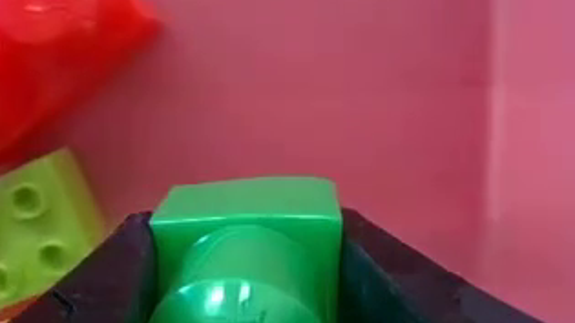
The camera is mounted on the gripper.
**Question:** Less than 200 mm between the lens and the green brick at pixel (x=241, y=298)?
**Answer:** yes

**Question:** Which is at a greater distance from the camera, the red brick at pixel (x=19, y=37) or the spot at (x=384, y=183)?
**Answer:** The spot at (x=384, y=183) is the farther one.

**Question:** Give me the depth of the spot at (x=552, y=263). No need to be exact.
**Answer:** Maybe 180 mm.

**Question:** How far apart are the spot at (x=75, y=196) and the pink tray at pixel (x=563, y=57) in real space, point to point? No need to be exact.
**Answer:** Roughly 136 mm.

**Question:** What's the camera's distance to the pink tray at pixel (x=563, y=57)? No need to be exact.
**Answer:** The pink tray at pixel (x=563, y=57) sits about 171 mm away.

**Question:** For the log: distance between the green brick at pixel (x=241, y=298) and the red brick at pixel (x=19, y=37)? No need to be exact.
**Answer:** approx 82 mm

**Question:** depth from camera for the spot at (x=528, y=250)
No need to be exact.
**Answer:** I'd say 179 mm.

